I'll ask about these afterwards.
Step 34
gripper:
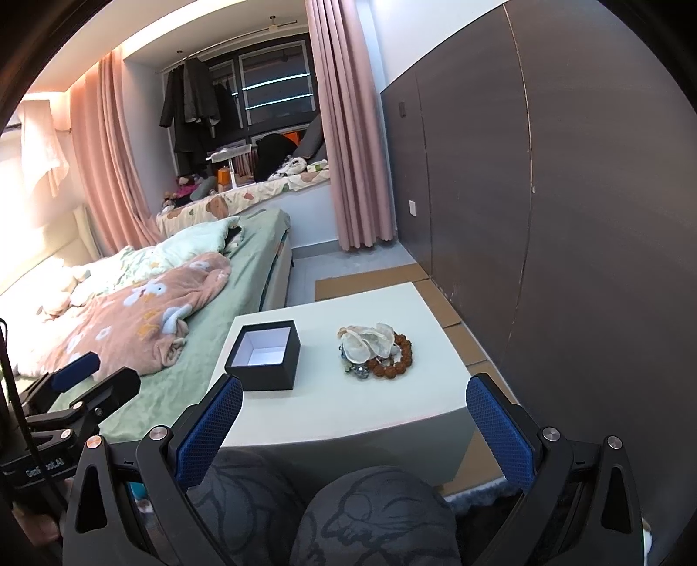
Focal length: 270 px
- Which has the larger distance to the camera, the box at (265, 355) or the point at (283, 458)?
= box at (265, 355)
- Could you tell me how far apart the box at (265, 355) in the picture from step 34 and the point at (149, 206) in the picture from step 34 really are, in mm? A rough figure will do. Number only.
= 2191
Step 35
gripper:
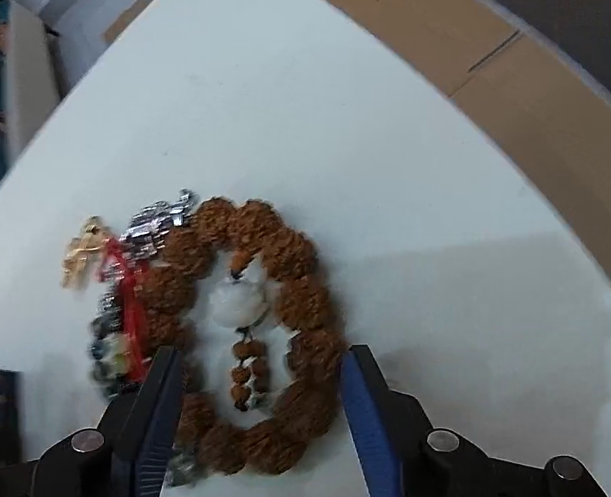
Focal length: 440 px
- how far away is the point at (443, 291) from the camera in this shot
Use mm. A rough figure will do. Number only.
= 126
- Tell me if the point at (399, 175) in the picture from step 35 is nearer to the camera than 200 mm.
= Yes.
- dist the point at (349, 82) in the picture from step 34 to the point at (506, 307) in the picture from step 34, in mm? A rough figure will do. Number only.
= 1620
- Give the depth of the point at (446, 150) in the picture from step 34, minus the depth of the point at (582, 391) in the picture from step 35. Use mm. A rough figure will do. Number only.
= 824
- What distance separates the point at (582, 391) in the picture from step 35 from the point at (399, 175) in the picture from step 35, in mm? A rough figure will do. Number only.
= 88
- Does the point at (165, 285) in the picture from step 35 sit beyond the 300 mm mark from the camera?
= No.
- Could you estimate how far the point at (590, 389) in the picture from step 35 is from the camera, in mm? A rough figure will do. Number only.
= 98
